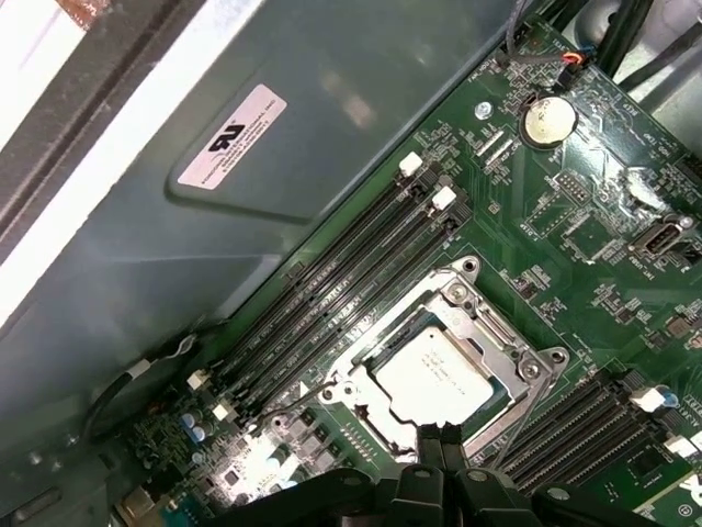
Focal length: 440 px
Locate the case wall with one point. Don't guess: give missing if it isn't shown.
(221, 276)
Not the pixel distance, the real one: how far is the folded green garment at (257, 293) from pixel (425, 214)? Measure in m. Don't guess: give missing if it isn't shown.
missing
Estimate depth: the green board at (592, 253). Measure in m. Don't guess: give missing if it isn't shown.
The camera sees the green board at (592, 253) at a depth of 0.186 meters.
